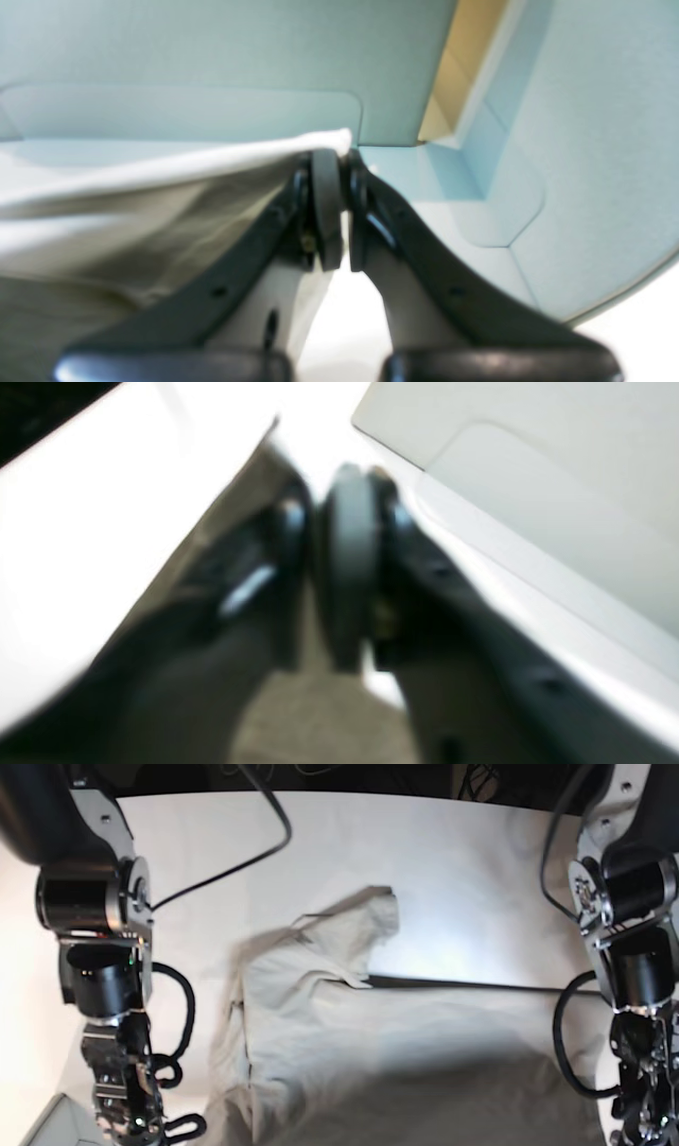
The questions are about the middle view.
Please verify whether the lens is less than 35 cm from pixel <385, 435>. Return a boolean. False
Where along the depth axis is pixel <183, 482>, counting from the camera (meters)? 0.436 m
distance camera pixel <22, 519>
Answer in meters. 0.364 m
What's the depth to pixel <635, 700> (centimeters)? 51.8 cm
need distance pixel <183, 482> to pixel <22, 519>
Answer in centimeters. 13.0 cm
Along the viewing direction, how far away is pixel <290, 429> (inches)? 20.6 in
